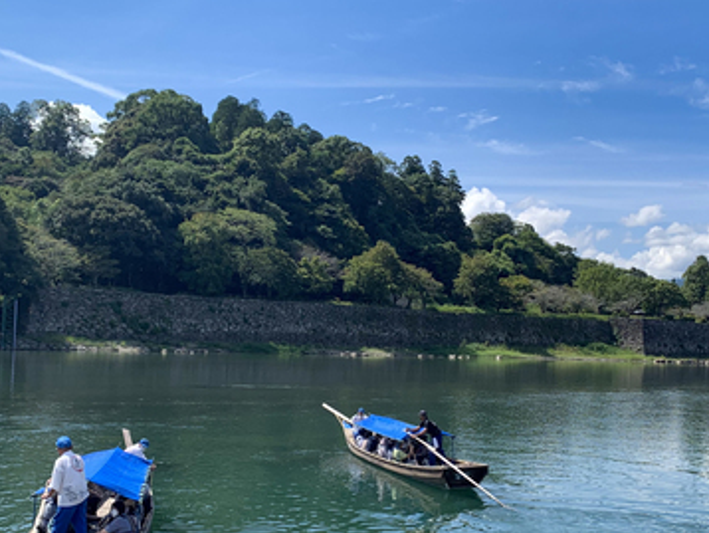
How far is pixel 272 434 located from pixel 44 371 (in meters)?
26.8

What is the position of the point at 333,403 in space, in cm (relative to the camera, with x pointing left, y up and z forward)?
(105, -693, 4063)

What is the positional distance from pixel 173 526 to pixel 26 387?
27.4 m

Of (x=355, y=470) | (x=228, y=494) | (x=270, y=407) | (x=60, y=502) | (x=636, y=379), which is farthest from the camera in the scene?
(x=636, y=379)

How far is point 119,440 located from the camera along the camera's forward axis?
87.5 ft

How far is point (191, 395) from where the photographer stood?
134 ft

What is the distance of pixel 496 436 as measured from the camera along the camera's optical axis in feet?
103

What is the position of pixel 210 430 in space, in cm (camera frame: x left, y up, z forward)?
(534, -615, 2987)

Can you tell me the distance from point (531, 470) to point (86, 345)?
5664 cm

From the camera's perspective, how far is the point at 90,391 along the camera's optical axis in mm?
40773

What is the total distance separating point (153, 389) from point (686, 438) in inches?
1036

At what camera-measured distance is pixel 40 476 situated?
21.0m

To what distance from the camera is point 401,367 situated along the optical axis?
70777mm

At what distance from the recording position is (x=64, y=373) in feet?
164

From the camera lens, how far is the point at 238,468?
76.8ft

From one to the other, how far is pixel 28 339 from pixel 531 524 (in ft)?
208

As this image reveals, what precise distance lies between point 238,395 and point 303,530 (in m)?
25.0

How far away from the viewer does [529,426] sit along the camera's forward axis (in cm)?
3439

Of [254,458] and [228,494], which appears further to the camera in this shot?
[254,458]

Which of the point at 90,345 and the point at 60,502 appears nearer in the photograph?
the point at 60,502

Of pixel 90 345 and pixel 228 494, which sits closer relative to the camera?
pixel 228 494

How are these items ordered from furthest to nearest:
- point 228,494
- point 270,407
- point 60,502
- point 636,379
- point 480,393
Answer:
point 636,379 → point 480,393 → point 270,407 → point 228,494 → point 60,502

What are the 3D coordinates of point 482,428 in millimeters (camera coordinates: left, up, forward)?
(-5270, -6734, 33223)
